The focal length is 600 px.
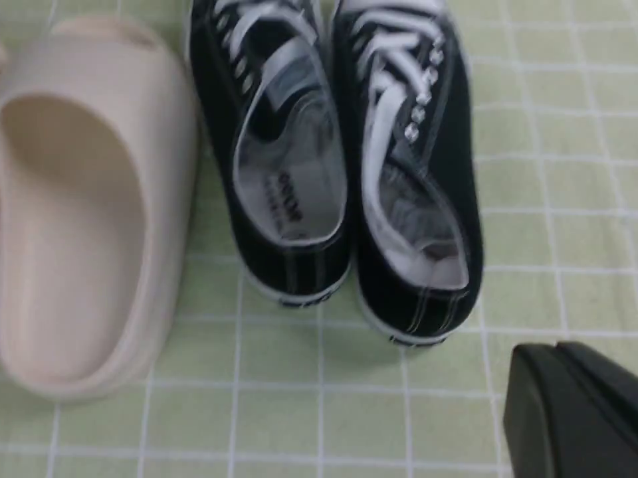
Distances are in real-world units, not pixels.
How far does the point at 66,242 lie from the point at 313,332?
15.8 cm

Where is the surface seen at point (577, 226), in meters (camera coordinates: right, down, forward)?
(0.166, -0.008, 0.395)

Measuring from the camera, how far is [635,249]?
0.389 m

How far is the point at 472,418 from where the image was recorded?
341 millimetres

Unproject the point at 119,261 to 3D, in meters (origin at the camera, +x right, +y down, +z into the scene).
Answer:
(-0.120, 0.014, 0.358)

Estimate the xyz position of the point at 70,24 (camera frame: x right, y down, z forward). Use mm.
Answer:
(-186, -161, 450)

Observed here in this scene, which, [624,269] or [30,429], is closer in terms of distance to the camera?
[30,429]

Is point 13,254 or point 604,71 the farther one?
point 604,71

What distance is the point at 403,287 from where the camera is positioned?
30.6 cm

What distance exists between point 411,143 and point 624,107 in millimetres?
201

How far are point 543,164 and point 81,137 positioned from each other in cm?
30.2

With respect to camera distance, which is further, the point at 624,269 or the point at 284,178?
the point at 624,269

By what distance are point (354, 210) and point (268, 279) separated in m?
0.061

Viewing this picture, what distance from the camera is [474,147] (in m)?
0.421

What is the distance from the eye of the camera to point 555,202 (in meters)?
0.403

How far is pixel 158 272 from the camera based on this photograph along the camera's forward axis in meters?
0.333

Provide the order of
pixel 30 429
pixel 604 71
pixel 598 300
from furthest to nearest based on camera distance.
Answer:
pixel 604 71 > pixel 598 300 > pixel 30 429

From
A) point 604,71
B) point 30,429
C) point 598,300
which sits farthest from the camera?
point 604,71

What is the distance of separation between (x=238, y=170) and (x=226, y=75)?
7.1 cm

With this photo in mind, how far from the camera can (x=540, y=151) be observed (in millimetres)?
421

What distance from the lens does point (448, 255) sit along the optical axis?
12.23 inches

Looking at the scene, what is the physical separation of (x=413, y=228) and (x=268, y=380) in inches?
4.72

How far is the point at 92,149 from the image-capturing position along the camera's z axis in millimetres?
374
